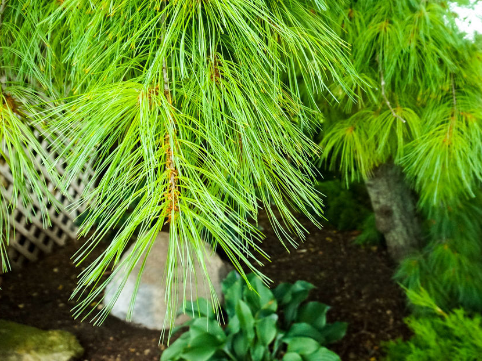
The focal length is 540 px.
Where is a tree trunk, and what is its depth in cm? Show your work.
Position in the image: (394, 210)
Endpoints: (382, 164), (406, 255)
Size in the image = sqrt((406 - 382)**2 + (255 - 164)**2) = 94 px
Physical size ~ 35.6 cm
Depth = focal length * physical size / size in the image = 540 * 35.6 / 94 = 204.5 cm
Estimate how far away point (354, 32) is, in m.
1.187
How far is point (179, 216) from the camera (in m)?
0.756
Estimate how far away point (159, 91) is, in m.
0.818
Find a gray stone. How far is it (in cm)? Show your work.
Position in the image: (158, 286)
Endpoints: (103, 302), (228, 263)
Size in the image = sqrt((228 - 103)**2 + (302 - 263)**2) = 131 px
Physical size ~ 49.8 cm
Depth = focal length * physical size / size in the image = 540 * 49.8 / 131 = 205.3 cm
